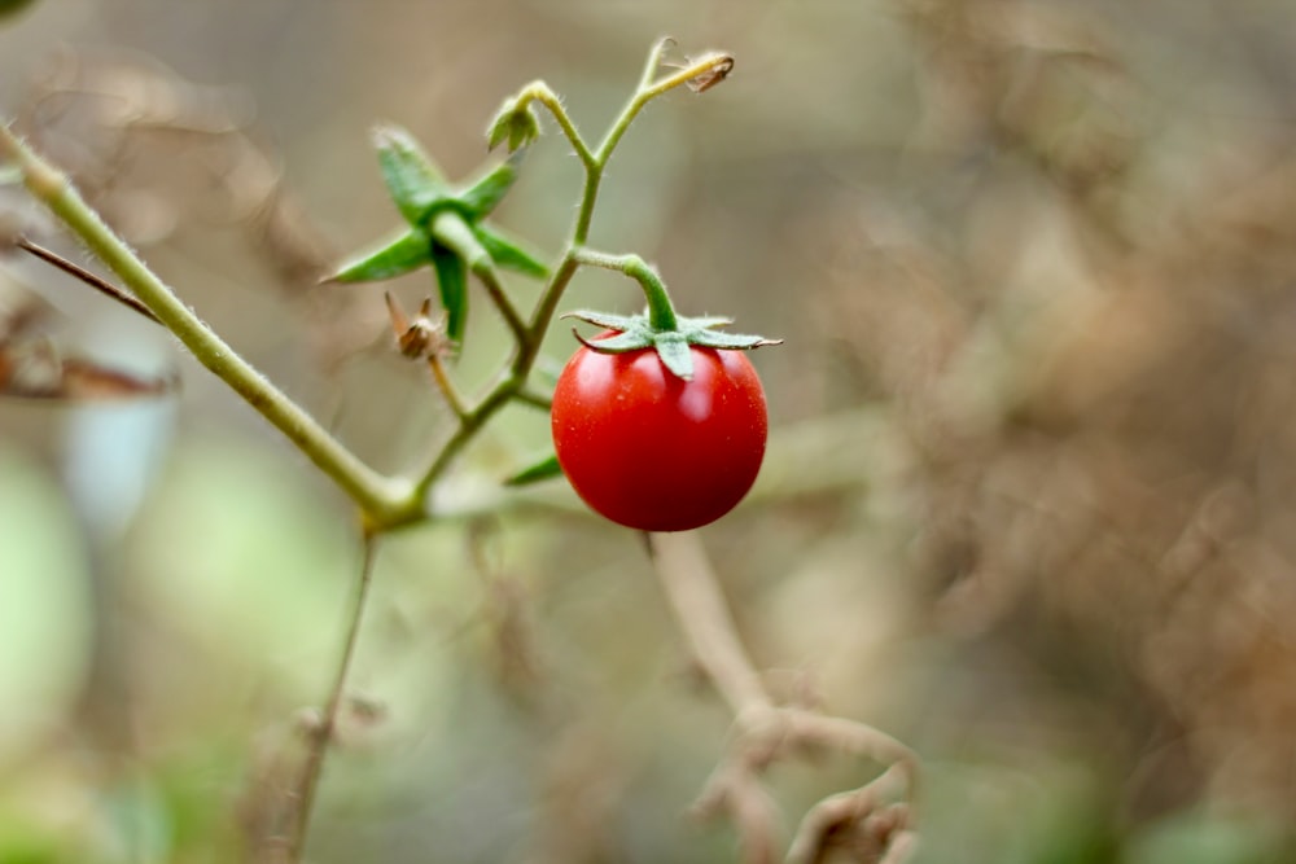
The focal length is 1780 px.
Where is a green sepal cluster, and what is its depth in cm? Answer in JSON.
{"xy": [436, 232], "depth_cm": 20.2}
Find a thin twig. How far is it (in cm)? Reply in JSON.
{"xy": [86, 277], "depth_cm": 19.0}
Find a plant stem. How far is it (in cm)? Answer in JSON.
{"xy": [477, 264], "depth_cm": 19.2}
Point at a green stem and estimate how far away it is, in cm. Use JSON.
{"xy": [644, 280], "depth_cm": 18.0}
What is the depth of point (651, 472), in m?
0.179
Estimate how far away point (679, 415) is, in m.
0.178
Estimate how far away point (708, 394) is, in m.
0.180
